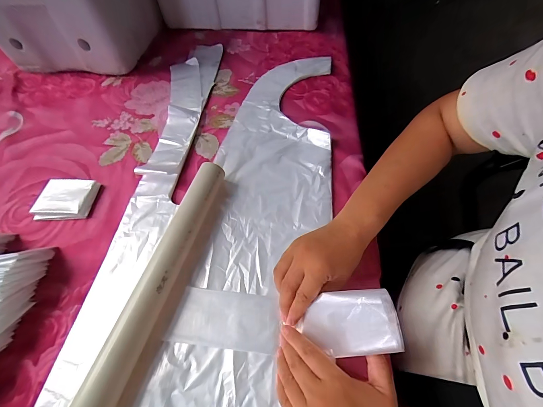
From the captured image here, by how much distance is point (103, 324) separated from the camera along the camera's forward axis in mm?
316

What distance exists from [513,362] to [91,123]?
2.164 feet

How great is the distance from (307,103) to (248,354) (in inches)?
17.22

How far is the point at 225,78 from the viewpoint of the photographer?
0.571 m

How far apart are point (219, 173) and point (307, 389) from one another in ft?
0.935

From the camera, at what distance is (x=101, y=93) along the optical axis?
22.06 inches

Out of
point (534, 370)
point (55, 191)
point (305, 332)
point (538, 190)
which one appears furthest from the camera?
point (55, 191)

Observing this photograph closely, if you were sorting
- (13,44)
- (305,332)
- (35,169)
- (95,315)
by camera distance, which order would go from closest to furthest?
(305,332) → (95,315) → (35,169) → (13,44)

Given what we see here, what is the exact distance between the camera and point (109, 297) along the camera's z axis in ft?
1.097

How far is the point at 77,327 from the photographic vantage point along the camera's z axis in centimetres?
32.1

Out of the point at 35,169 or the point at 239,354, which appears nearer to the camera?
the point at 239,354

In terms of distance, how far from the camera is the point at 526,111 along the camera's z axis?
23.4 centimetres

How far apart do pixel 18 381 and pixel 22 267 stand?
0.124 metres

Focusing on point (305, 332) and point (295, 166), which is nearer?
point (305, 332)

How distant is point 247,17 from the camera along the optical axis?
2.149ft

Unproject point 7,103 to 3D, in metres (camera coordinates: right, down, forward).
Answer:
(-0.540, -0.205, 0.550)

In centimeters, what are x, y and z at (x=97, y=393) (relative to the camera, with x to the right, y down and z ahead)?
(-16.4, 17.9, 25.4)

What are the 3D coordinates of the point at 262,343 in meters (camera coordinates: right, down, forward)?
(-0.010, 0.158, 0.303)

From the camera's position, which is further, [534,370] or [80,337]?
[80,337]

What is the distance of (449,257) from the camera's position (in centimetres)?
33.9

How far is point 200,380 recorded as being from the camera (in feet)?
0.938

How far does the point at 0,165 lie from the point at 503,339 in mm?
705

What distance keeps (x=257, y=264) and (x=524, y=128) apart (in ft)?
1.008
